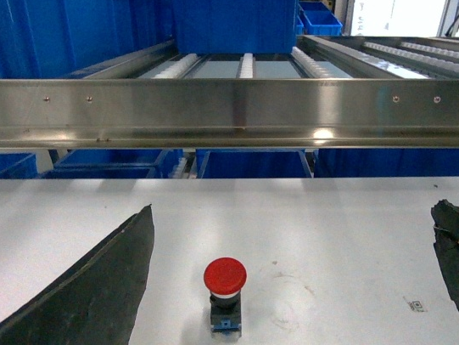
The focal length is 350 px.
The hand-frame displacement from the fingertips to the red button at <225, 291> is 39 mm to the left, 182 mm down and 115 mm forward.
